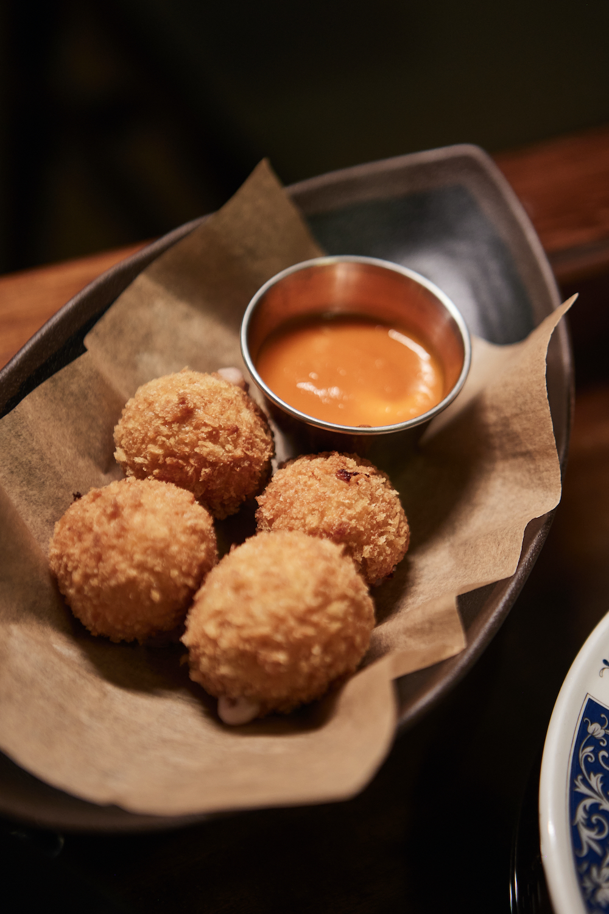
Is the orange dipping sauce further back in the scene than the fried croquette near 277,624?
yes
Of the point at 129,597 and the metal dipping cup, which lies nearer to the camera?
the point at 129,597
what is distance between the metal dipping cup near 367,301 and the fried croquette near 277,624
about 4.6 in
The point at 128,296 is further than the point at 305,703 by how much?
about 2.0 in
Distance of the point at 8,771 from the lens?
about 7.7 in
